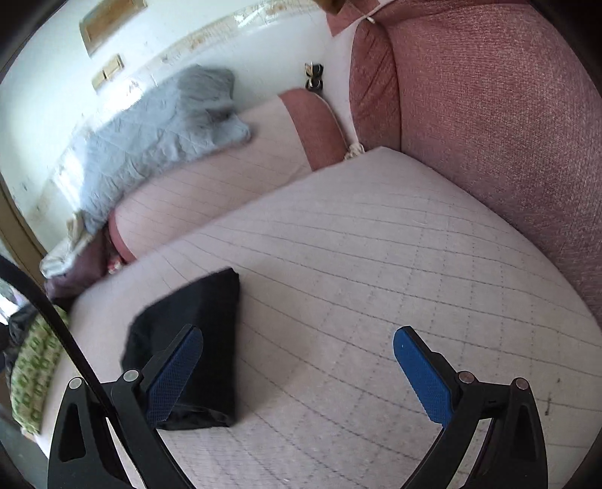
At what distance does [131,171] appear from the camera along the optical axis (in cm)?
49.9

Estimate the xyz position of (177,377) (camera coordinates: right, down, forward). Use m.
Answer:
(-0.048, 0.047, 0.075)

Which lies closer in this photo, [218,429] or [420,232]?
[218,429]

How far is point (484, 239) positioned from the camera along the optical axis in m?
0.21

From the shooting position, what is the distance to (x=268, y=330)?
0.824ft

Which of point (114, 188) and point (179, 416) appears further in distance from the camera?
point (114, 188)

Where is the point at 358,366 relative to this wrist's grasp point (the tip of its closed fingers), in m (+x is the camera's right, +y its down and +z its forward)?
(0.052, 0.057, 0.053)

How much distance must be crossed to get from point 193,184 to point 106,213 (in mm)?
400

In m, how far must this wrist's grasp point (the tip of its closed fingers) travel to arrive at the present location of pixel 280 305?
0.14

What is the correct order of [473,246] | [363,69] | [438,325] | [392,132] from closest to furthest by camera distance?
[438,325] < [473,246] < [363,69] < [392,132]

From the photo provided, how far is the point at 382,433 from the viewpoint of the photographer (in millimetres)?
127

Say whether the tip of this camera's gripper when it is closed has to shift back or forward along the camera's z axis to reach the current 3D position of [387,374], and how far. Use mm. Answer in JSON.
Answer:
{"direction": "forward", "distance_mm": 36}

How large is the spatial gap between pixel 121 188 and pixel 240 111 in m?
0.48

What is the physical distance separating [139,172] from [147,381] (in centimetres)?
66.4

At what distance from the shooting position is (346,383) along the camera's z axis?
0.17 metres

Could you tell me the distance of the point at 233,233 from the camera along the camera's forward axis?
454 millimetres

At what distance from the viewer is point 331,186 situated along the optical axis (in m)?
0.44

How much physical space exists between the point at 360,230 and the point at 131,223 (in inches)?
26.55

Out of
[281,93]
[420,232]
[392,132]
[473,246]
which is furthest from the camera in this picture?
[281,93]

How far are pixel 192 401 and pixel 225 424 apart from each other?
0.05m

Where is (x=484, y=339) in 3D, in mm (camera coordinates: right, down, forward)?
(160, 68, 142)

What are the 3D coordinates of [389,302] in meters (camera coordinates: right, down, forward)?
(0.092, 0.043, 0.217)

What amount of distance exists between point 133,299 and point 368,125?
70.8 centimetres

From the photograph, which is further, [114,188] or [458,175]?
[114,188]

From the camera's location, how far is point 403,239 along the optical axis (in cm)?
27.0

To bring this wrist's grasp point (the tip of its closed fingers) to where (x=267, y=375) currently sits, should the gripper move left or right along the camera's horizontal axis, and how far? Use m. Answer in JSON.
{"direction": "left", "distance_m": 0.031}

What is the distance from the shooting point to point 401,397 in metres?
0.14
